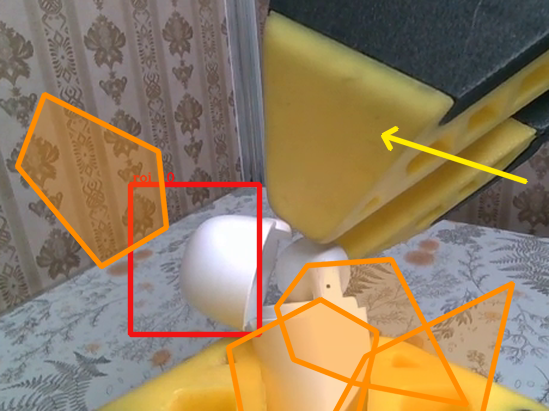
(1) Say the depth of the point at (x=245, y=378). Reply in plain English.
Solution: Its depth is about 3.1 in.
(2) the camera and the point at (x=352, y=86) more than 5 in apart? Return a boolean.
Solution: False
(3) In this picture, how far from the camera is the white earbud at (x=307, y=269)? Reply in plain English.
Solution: Approximately 3.7 in.
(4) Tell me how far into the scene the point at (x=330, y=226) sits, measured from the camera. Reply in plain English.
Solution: Roughly 3.3 in.
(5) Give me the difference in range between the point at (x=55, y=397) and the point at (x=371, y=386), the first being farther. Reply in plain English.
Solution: That's about 14.8 in.
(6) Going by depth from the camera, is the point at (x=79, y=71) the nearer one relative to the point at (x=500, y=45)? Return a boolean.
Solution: False
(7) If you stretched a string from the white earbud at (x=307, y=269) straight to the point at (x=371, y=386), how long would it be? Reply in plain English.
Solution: It comes to 1.0 in.
